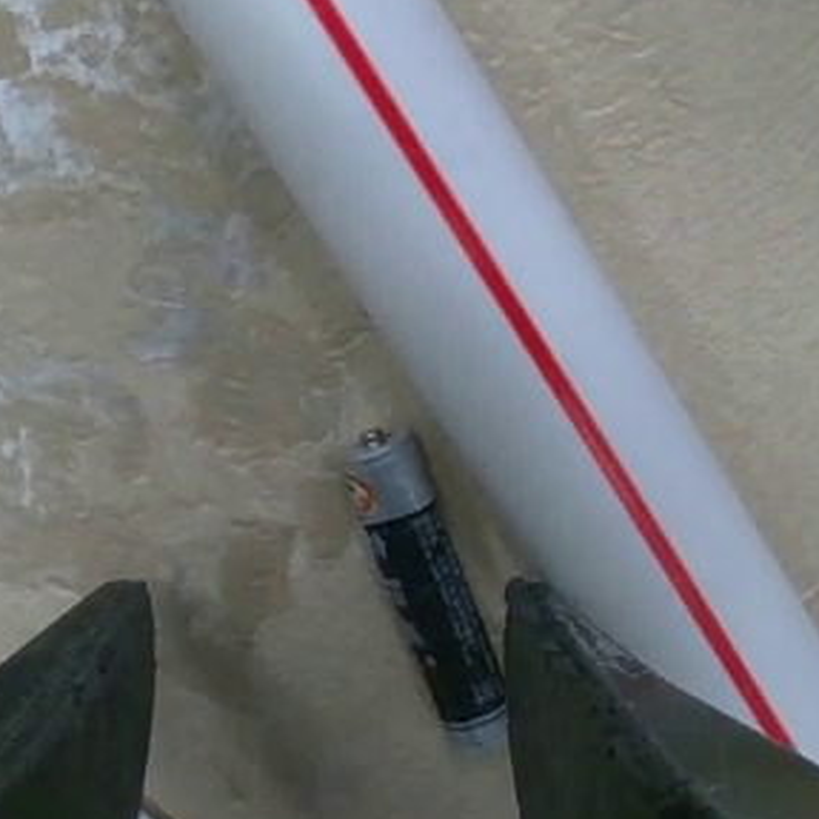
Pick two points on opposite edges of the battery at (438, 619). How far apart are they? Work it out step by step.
True size ≈ 4.4 cm
Edges: (371, 432), (487, 752)
Apparent size = √((487 − 371)² + (752 − 432)²) = 340 px
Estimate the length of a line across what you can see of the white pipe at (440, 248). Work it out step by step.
True size ≈ 2.3 cm
Edges: (362, 299), (544, 181)
Apparent size = √((544 − 362)² + (299 − 181)²) = 217 px
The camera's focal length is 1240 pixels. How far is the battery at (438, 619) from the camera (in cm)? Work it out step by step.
Distance from the camera = focal length × true size / apparent size = 1240 × 4.4 / 340 = 16.0 cm
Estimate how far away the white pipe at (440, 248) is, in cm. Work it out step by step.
Distance from the camera = focal length × true size / apparent size = 1240 × 2.3 / 217 = 13.1 cm
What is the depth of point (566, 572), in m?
0.141
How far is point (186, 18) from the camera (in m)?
0.132
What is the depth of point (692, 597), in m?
0.136
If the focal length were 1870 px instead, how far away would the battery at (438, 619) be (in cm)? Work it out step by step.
Distance from the camera = focal length × true size / apparent size = 1870 × 4.4 / 340 = 24.2 cm
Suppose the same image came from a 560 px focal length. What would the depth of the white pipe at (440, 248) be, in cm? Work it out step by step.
Distance from the camera = focal length × true size / apparent size = 560 × 2.3 / 217 = 5.9 cm
